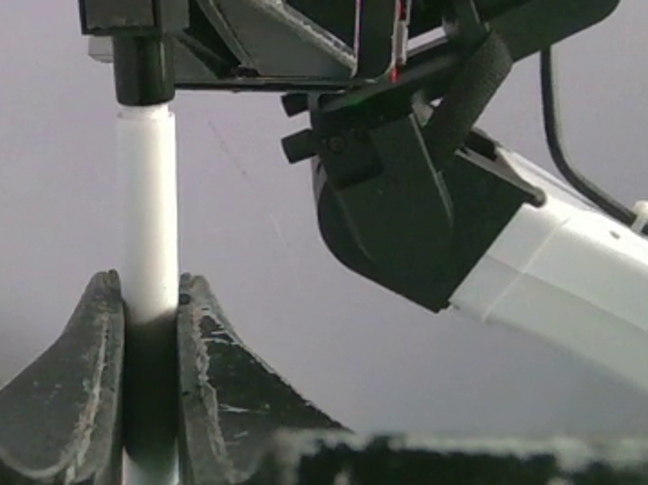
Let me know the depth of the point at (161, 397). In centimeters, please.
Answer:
9 centimeters
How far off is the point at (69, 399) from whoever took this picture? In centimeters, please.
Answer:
8 centimeters
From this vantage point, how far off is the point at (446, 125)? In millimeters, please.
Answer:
278 millimeters
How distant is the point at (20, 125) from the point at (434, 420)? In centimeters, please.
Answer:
46 centimeters
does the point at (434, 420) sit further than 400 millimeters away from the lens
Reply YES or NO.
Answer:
YES
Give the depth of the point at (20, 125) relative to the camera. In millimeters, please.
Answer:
659 millimeters
